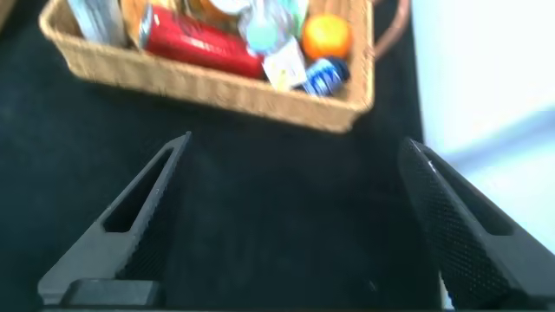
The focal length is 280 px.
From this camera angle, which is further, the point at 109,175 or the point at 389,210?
the point at 389,210

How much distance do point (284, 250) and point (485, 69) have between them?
1.211ft

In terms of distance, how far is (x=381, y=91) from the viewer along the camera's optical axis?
45.9cm

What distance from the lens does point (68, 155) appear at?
329mm

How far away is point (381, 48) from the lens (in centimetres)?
38.0

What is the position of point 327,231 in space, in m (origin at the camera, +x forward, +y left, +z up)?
(0.356, -0.065, -0.092)

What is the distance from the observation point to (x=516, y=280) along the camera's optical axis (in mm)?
66

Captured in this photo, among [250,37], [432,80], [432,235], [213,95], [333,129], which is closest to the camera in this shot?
[432,235]

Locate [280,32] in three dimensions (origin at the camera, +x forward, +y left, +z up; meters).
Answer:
(0.327, -0.006, 0.147)

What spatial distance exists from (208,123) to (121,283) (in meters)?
0.33

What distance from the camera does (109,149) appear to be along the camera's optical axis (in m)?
0.34

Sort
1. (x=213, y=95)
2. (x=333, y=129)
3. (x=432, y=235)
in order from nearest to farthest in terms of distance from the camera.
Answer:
1. (x=432, y=235)
2. (x=213, y=95)
3. (x=333, y=129)

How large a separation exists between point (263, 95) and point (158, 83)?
138mm

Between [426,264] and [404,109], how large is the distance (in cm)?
23.7

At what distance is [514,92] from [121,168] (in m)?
0.49

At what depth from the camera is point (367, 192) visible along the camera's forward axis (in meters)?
0.39

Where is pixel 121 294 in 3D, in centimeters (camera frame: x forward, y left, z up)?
(6.2, 3.4, -3.0)

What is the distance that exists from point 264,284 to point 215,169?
150 mm

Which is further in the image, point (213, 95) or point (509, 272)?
point (213, 95)

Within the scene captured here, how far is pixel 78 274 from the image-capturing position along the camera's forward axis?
0.07 metres

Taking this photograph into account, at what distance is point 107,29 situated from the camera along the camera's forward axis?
13.32 inches

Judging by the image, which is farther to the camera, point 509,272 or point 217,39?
point 217,39

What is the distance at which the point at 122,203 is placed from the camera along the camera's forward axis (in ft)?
0.29
